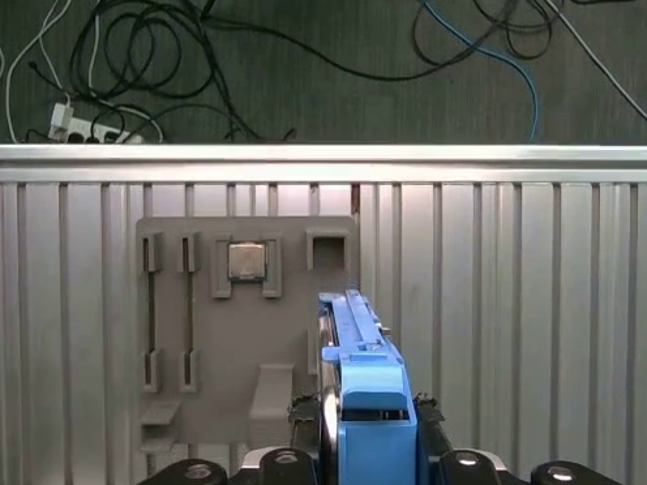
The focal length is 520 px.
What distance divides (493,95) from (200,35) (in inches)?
30.27

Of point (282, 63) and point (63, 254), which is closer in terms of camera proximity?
point (63, 254)

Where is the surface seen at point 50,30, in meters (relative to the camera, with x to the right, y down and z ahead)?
(-0.692, -0.537, 1.288)

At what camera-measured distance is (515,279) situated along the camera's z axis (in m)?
0.51

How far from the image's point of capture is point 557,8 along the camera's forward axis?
51.87 inches

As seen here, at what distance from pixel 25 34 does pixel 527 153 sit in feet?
4.32

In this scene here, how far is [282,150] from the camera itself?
493 millimetres

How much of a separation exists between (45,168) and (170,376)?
0.751ft

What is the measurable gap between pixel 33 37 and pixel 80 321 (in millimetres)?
1115

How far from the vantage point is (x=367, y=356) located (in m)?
0.15

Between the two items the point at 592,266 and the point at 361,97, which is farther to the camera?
the point at 361,97

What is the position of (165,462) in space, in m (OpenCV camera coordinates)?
(-0.154, 0.213, 0.505)

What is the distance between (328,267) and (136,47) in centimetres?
106.3

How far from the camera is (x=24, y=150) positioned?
0.48 meters

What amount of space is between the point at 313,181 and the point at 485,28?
104.9 centimetres

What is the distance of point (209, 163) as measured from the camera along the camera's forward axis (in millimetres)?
492

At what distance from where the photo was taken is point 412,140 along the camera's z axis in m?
1.32

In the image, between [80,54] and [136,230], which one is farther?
[80,54]

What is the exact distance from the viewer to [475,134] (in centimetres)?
133.1

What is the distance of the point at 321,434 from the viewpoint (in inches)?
5.38

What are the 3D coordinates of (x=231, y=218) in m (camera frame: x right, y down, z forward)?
(-0.087, -0.023, 0.488)
